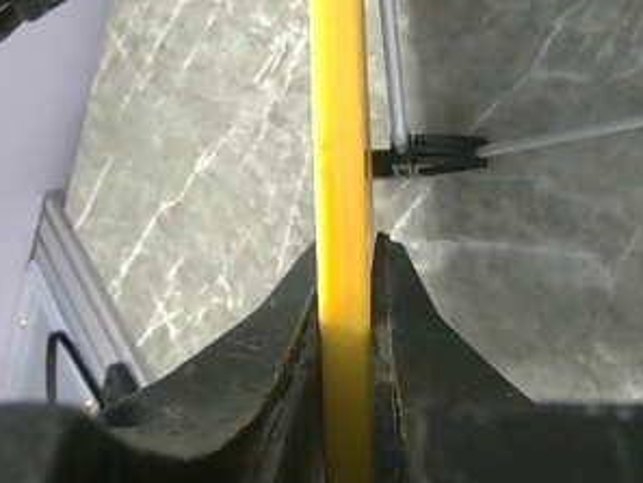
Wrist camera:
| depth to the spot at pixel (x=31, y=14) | 212 mm |
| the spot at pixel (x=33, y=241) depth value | 815 mm |
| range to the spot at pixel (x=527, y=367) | 355 mm |
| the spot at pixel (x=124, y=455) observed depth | 42 mm |
